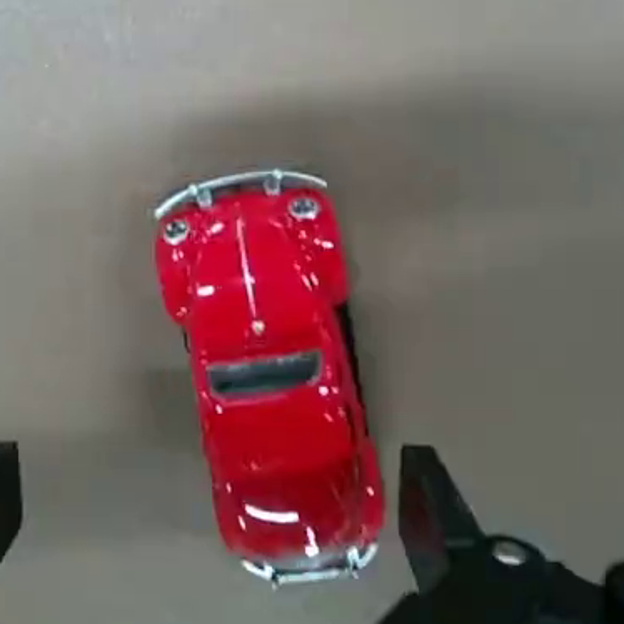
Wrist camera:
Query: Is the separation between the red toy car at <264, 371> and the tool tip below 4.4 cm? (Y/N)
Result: Y
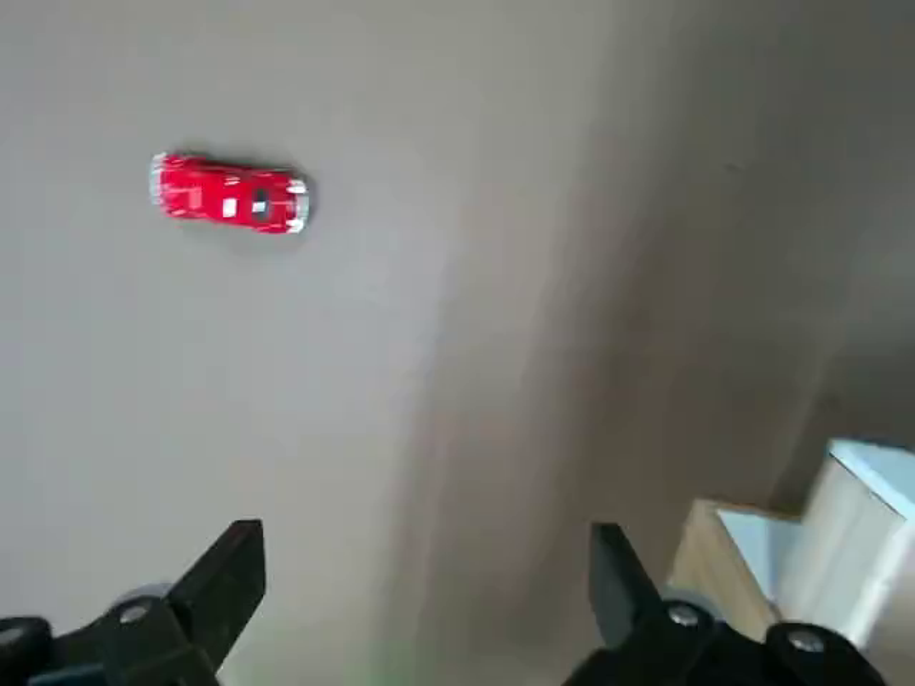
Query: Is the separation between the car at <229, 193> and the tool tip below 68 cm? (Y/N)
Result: Y
